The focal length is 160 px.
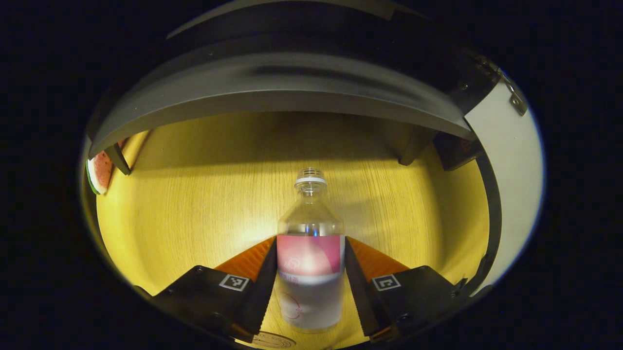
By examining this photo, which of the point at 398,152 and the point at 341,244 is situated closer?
the point at 341,244

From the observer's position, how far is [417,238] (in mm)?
168

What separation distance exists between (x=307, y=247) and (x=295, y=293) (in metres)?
0.051

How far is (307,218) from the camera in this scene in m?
0.121

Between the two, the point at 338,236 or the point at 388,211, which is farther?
the point at 388,211

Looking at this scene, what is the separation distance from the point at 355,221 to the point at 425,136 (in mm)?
152

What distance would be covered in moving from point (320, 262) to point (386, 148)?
20.7 centimetres

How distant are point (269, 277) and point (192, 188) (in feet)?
0.519

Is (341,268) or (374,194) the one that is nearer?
(341,268)

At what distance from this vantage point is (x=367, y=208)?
0.579 feet

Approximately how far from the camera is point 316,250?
0.106 m

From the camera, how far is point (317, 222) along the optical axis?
0.387ft

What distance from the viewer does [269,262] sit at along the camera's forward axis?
10.4cm

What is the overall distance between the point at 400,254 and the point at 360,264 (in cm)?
11.5

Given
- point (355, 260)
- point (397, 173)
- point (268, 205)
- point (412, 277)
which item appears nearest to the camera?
point (412, 277)

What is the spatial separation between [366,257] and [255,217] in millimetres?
121

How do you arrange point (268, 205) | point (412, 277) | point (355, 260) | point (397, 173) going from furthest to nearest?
1. point (397, 173)
2. point (268, 205)
3. point (355, 260)
4. point (412, 277)

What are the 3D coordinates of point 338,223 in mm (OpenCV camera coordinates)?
(23, 45, 125)

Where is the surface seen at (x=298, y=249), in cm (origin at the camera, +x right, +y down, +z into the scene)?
(-0.9, 6.3, 10.8)

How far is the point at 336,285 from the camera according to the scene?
0.099 metres

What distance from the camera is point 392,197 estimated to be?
18.5cm

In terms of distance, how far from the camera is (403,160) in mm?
205

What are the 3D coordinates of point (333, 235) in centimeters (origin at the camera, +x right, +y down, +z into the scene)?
(1.8, 5.3, 11.7)
